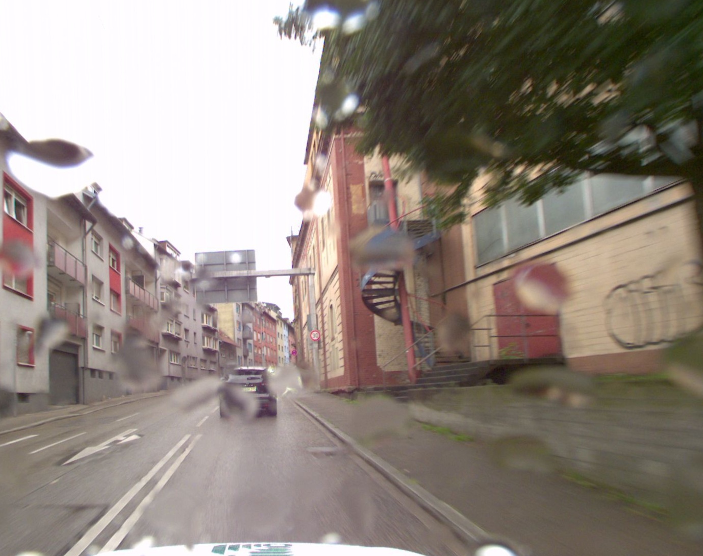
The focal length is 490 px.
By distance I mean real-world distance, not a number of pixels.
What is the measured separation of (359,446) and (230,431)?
4.11m

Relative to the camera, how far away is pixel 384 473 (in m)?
6.82

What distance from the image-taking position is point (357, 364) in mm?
19813

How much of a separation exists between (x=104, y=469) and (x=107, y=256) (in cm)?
2533

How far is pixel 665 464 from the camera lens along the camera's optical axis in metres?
4.87

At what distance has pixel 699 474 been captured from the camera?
4.51 metres

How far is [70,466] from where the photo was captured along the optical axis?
6.92 meters

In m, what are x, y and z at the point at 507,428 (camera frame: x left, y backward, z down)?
(-2.18, -7.58, 2.18)

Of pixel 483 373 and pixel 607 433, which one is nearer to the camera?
pixel 607 433

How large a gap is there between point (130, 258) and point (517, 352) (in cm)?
2815

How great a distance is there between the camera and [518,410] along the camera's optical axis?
7.32 m

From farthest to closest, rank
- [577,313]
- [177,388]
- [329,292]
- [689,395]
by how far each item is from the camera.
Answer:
1. [177,388]
2. [329,292]
3. [577,313]
4. [689,395]

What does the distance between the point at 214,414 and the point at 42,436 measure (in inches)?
236

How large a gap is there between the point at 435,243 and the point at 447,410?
8.83 meters

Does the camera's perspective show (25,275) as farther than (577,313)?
Yes

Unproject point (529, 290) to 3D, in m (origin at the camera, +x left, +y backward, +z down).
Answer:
(-4.92, -15.87, 0.47)

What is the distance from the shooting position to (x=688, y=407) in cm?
470

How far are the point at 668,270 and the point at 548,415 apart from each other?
7.15m

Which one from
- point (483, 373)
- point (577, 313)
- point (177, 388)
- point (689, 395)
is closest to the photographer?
point (689, 395)

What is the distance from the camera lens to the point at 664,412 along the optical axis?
494 cm

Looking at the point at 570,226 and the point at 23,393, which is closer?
the point at 570,226

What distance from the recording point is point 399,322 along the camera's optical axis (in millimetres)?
19105

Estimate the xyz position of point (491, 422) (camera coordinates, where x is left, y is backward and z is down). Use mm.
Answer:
(-2096, -8139, 2257)
